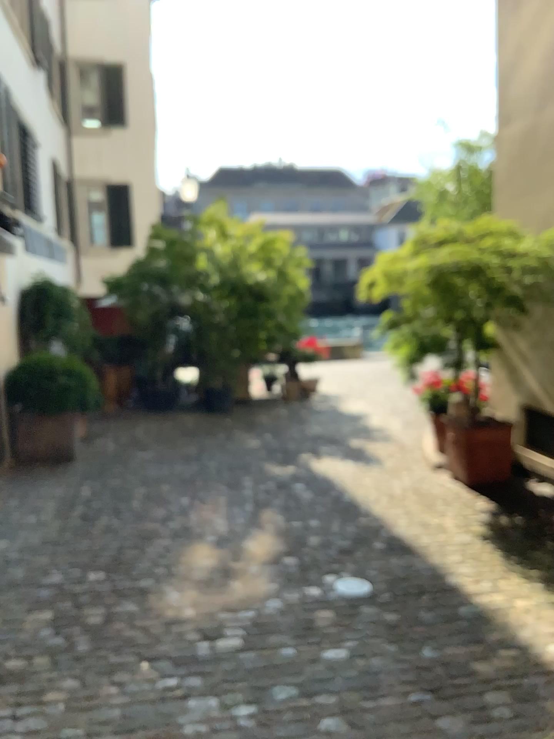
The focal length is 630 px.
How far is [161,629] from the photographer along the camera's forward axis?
294 cm

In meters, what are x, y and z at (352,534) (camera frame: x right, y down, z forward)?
(0.51, 1.14, 4.28)

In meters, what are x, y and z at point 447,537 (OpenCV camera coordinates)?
(1.11, 1.12, 4.13)

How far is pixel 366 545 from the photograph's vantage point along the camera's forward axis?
13.3ft

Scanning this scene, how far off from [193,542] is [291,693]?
1814mm

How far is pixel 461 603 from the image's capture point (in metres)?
3.19

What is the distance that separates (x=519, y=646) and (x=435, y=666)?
45cm

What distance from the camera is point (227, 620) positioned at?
9.94ft

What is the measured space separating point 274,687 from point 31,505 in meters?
3.14

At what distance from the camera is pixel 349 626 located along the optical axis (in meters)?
2.95

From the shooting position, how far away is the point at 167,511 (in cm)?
483

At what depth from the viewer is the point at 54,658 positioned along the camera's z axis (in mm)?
2711

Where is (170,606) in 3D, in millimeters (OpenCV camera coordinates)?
(-549, 1216, 3188)

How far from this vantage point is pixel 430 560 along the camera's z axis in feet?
12.3

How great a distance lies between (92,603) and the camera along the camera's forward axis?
3.23m
